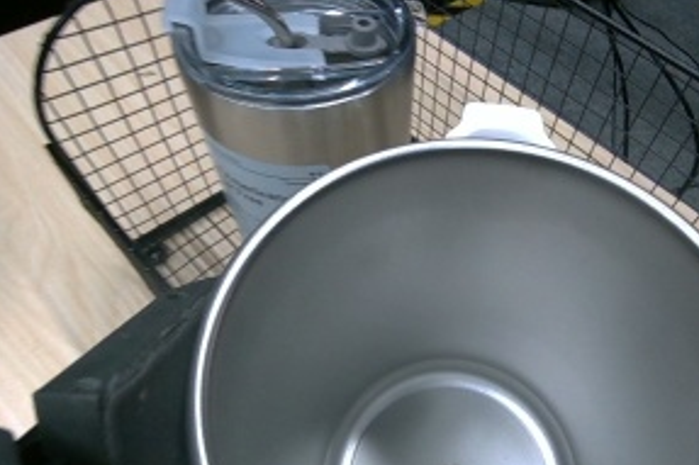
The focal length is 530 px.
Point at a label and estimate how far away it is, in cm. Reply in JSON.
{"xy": [261, 183], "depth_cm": 20.3}
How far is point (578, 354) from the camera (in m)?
0.100
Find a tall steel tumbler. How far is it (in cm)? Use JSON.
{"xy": [303, 105], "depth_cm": 17.3}
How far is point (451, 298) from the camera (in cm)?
10.3
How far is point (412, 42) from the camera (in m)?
0.193
